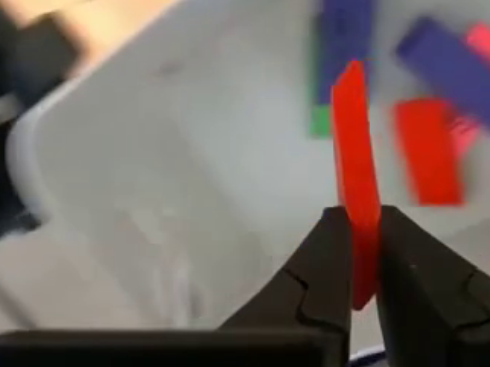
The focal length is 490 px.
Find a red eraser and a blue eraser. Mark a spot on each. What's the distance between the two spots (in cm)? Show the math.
Red eraser: at (422, 116), depth ≈ 19.1 cm
Blue eraser: at (466, 79), depth ≈ 17.9 cm
Gap across the image ≈ 1.9 cm
Depth gap = 19.1 − 17.9 = 1.2 cm
Straight-line distance = √(gap across the image² + depth gap²) = √(1.9² + 1.2²) = 2.2 cm
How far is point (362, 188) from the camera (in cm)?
9.9
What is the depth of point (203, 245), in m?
0.222
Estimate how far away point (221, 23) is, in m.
0.207
